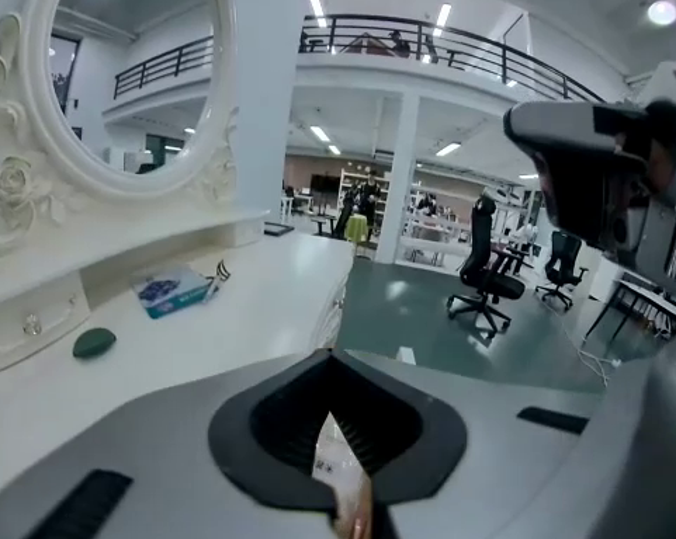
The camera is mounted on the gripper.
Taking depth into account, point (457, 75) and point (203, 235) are three hundred thirty-eight centimetres apart.
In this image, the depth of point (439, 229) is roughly three hundred fifty-nine centimetres.
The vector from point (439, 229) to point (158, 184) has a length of three hundred ninety-six centimetres.
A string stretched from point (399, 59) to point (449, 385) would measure three hundred thirty-five centimetres.
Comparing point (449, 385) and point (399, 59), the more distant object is point (399, 59).
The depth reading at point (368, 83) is two hundred fourteen centimetres.
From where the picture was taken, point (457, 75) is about one hundred eighty-nine centimetres away.
